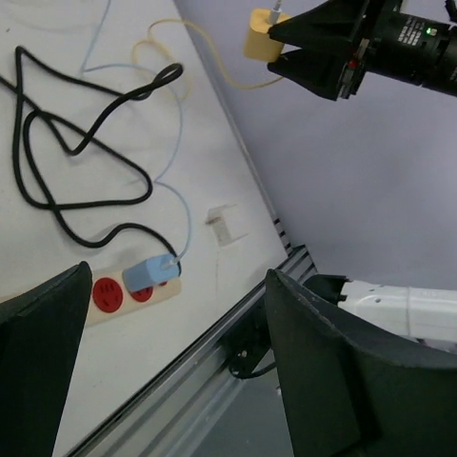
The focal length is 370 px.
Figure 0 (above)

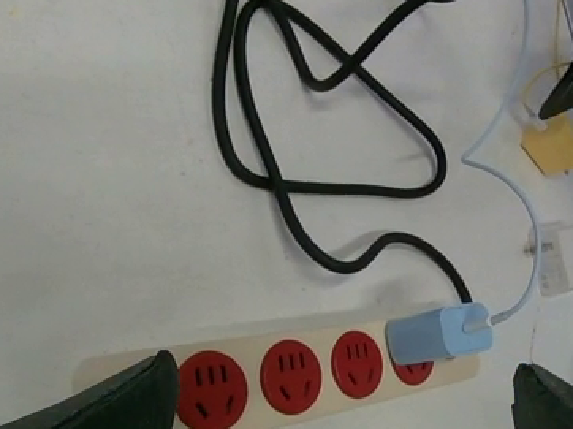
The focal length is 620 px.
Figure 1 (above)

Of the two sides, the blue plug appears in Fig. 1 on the right.
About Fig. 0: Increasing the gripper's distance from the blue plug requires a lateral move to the right.
